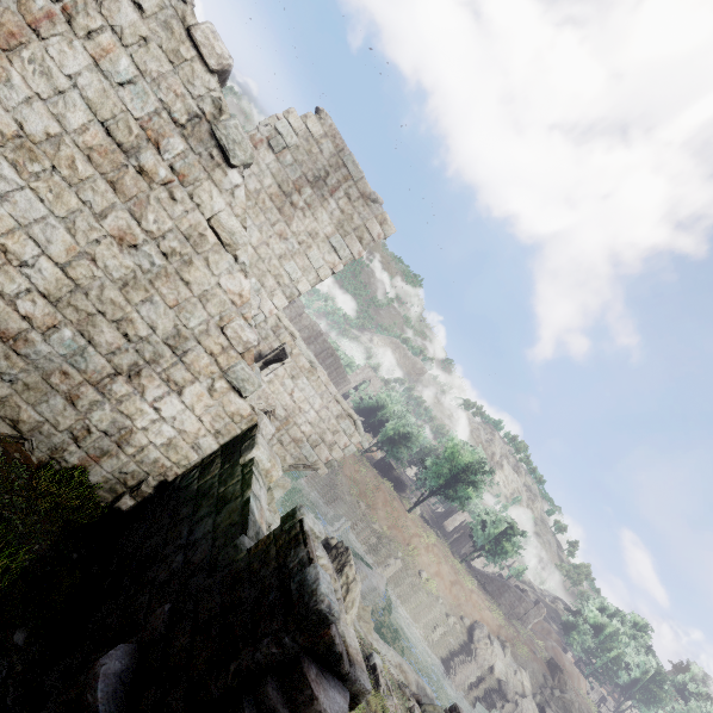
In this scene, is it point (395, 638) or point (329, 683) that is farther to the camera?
point (395, 638)

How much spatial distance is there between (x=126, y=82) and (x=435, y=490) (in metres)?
48.4

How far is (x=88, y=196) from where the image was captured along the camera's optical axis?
20.2ft

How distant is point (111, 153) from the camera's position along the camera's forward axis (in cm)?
612

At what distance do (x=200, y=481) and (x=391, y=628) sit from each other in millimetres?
29231

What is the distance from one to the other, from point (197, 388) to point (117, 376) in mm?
1352

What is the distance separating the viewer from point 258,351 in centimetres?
1316

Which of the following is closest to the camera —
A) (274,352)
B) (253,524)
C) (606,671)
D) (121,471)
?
(253,524)

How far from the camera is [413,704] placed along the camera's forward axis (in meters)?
13.4

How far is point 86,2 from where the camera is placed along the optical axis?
5.61 metres

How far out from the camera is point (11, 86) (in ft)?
18.3

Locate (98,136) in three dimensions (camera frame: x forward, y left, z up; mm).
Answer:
(6018, 4008, 3414)

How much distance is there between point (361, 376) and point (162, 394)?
63.4m

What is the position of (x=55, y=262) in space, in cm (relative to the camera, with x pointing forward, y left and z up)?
(625, 486, 151)

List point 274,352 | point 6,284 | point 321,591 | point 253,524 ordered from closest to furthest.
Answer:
point 321,591 → point 253,524 → point 6,284 → point 274,352

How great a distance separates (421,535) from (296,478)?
21239mm

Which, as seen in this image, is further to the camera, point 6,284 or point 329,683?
point 6,284

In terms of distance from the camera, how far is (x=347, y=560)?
13.0m

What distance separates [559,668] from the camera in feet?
140

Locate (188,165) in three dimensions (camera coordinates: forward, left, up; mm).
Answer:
(6475, 2813, 3211)

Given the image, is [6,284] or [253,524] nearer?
[253,524]

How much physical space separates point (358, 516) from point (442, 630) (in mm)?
14138

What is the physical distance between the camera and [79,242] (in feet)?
20.6
